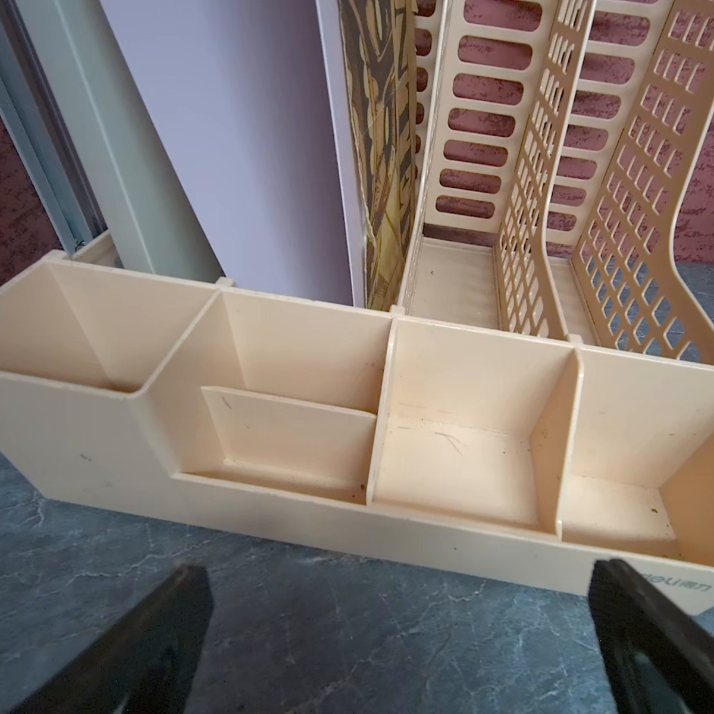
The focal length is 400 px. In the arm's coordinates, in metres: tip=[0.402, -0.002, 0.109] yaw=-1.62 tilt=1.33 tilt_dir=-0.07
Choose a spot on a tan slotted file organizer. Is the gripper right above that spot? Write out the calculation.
Tan slotted file organizer: pixel (411, 435)
Where the gripper would land: (376, 691)
Offset right in the picture: about 0.011 m
Offset up in the picture: about 0.095 m
Picture right, in the arm's axes = (cos(yaw), sin(yaw)) = (cos(-1.62), sin(-1.62)) = (-0.049, -0.999)
Picture up, in the arm's axes = (-sin(yaw), cos(yaw)) = (0.999, -0.049)
Move = offset right * picture right + offset up * picture up = 0.011 * (-0.049, -0.999) + 0.095 * (0.999, -0.049) = (0.094, -0.016) m
Goal = tip + move = (0.402, -0.002) + (0.094, -0.016) = (0.496, -0.018) m
Distance to move = sqrt(0.094^2 + (-0.016)^2) = 0.095 m
Lined up (within 0.02 m)? 0.095 >= 0.02, so no
